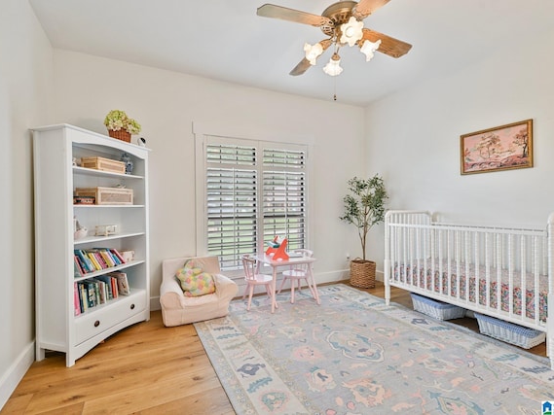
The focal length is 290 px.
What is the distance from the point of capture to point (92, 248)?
2.67 metres

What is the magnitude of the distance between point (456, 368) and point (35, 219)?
3.15 m

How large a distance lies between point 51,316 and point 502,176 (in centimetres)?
411

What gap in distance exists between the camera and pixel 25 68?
2.00m

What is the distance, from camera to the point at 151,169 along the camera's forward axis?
10.2ft

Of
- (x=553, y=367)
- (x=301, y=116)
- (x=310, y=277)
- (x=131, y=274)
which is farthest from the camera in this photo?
(x=301, y=116)

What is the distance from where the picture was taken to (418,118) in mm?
3737

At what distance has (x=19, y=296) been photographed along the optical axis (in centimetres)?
189

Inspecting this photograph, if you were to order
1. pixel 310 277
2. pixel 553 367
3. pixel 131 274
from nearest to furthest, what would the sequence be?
1. pixel 553 367
2. pixel 131 274
3. pixel 310 277

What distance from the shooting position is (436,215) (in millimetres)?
3538

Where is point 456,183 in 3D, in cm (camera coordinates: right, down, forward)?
(201, -27, 333)

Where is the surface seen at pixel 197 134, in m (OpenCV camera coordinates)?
(-0.94, -0.85, 3.33)

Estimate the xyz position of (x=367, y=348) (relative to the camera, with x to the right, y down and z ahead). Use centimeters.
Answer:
(70, 110, 226)

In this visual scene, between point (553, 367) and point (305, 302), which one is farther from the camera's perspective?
point (305, 302)

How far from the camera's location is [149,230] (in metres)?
3.05

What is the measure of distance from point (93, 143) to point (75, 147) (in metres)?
0.41

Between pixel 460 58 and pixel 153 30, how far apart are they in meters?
2.99

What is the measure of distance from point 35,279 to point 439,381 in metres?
2.87

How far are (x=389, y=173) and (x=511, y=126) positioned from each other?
1.50m

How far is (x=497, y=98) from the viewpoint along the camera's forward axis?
2954 millimetres

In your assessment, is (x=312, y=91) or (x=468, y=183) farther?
(x=312, y=91)

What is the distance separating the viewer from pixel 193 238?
3.33 m

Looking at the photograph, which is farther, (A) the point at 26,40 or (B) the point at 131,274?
(B) the point at 131,274
